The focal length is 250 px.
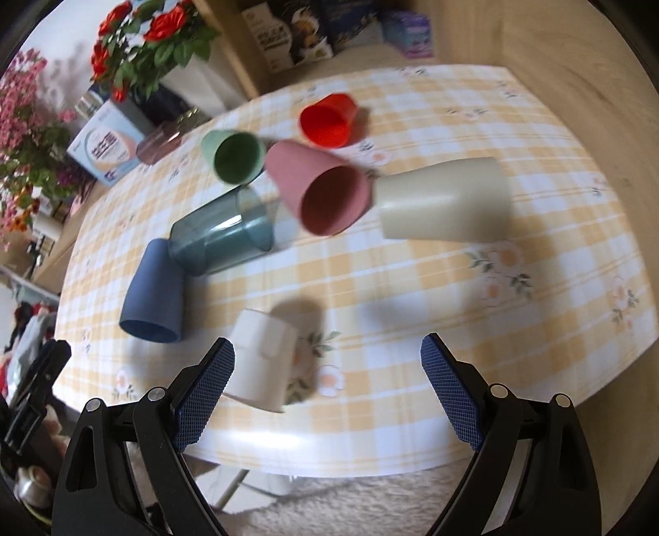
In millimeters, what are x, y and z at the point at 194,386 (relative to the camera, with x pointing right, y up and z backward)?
(-45, -39, -73)

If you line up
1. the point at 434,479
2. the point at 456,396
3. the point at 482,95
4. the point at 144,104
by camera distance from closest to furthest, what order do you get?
1. the point at 456,396
2. the point at 434,479
3. the point at 482,95
4. the point at 144,104

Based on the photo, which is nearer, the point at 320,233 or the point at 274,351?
the point at 274,351

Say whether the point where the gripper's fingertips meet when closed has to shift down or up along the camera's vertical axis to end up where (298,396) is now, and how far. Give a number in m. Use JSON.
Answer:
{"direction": "down", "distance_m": 0.063}

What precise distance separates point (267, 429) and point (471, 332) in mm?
186

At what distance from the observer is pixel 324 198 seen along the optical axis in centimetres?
24.7

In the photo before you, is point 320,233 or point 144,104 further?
point 144,104

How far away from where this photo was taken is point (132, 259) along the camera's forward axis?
32.6cm

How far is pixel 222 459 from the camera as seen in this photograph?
17.9cm

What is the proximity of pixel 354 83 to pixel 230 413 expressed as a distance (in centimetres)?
50.6

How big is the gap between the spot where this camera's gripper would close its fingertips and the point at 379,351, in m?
0.08

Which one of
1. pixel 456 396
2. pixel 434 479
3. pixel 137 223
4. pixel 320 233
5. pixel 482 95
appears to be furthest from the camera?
pixel 137 223

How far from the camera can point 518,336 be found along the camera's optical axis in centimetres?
15.9

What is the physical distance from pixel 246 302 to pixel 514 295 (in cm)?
24.5

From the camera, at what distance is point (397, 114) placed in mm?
292

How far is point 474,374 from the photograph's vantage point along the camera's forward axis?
0.250ft

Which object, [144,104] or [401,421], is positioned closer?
[401,421]

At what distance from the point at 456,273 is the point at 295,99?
0.39 m

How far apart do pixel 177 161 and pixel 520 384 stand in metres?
0.61

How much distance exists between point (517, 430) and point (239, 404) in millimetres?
213

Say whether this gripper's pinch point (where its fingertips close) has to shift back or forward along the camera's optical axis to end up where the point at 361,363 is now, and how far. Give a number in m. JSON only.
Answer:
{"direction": "forward", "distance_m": 0.059}

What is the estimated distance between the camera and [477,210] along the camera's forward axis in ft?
0.50

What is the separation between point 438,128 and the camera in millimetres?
264

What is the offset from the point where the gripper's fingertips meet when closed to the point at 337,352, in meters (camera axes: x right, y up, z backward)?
(0.008, -0.026, -0.067)

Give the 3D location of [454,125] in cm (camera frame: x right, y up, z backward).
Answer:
(17.0, 19.3, -26.0)

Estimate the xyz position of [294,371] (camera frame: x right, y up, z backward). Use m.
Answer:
(-0.026, -0.080, -0.199)

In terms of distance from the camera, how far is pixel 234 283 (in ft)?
0.81
